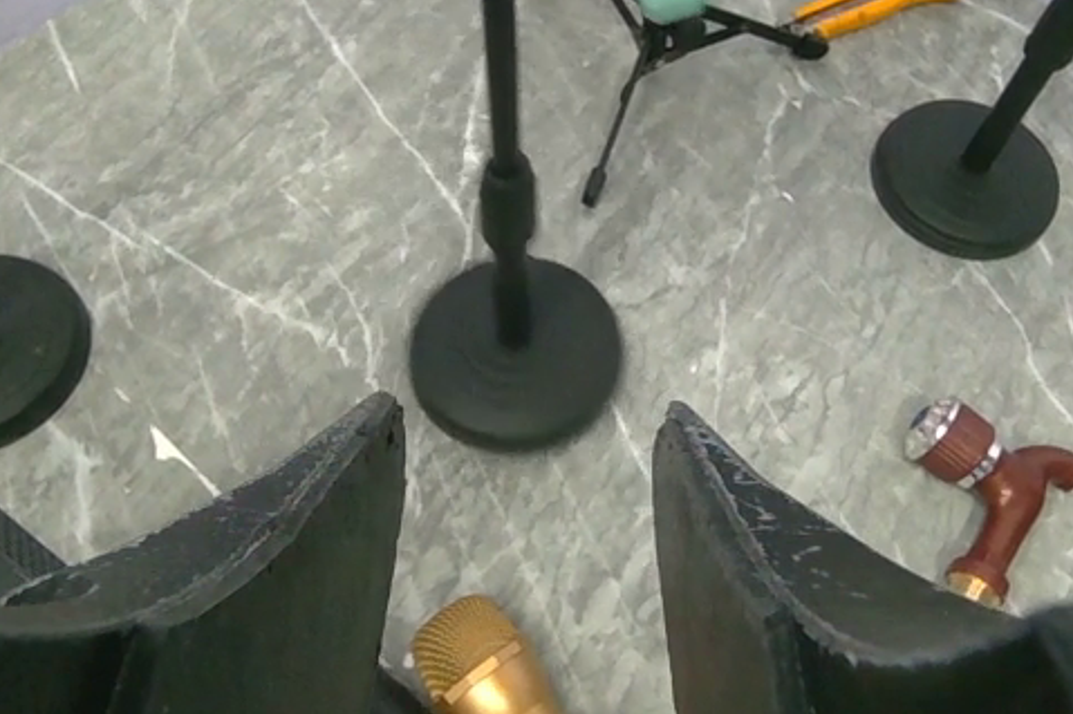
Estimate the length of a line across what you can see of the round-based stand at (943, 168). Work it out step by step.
Real size ≈ 10.8 cm
Edges: (882, 136), (1050, 225)
Size in pixels = √((1050 - 882)² + (225 - 136)²) = 190 px
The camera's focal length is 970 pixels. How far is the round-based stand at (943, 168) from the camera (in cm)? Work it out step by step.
Depth = focal length × real size / size in pixels = 970 × 10.8 / 190 = 55.1 cm
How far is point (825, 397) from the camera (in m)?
0.508
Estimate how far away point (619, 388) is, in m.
0.505
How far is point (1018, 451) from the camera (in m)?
0.475
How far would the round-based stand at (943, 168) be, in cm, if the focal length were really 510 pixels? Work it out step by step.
Depth = focal length × real size / size in pixels = 510 × 10.8 / 190 = 29.0 cm
